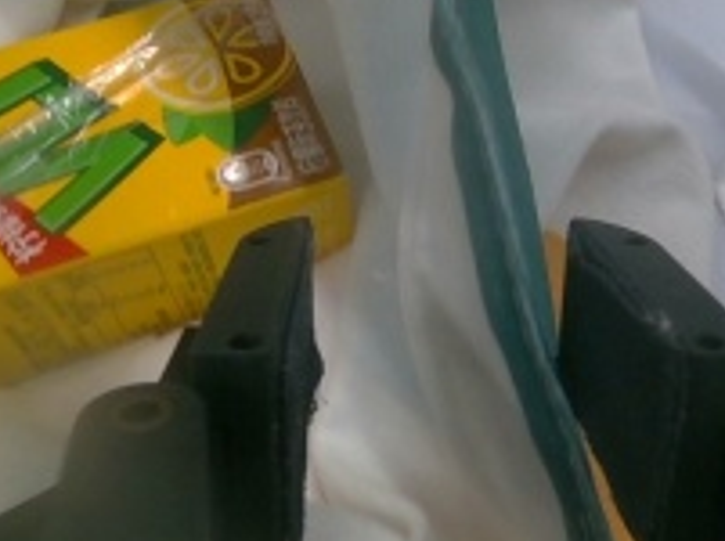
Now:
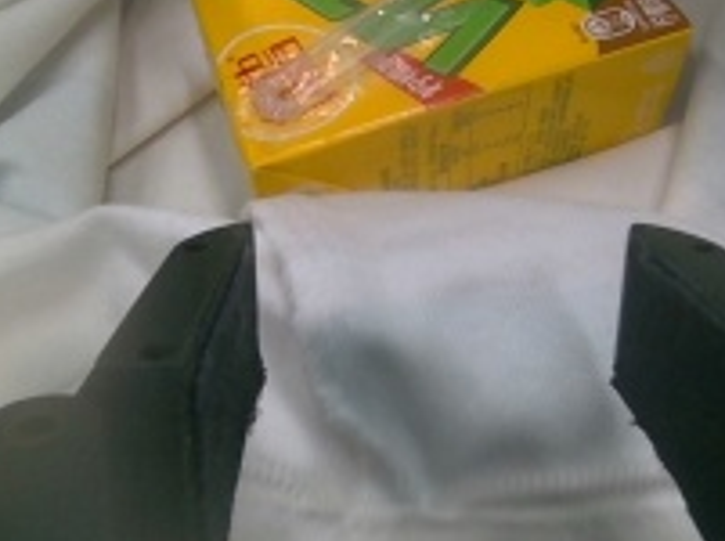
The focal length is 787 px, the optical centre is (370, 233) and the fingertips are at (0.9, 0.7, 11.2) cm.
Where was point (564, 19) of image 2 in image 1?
[200, 163]
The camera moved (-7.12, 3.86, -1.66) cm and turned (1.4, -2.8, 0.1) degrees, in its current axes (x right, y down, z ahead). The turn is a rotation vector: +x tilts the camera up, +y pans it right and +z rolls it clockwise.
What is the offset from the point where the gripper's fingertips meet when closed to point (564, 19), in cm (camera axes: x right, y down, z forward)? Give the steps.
In image 1: (200, 163)
Lens distortion: small
Corrected for the turn = (200, 163) rotated by (-1.4, 2.8, -0.1) degrees = (240, 183)
Parallax in x = 240 - 564 = -324 px
Pixels from centre = 240 - 370 = -130 px
Depth = (focal length · move right - pixels from centre · move ahead) / parallax = (787 · (-7.12) - (-130) · (-1.66)) / (-324) = (-5603.44 - 215.8) / (-324) = -5819.24 / (-324) = 18.0 cm
Right of the camera = (x - centre x) · depth / focal length = (564 - 370) · 18.0 / 787 = 4.4 cm
Down from the camera = (y - centre y) · depth / focal length = (19 - 233) · 18.0 / 787 = -4.9 cm
Offset = (right, down, depth) - fingertips = (4.4, -4.9, 18.0) - (0.9, 0.7, 11.2) = (3.5, -5.6, 6.8) cm
Would closing now pinch that exact spot? no
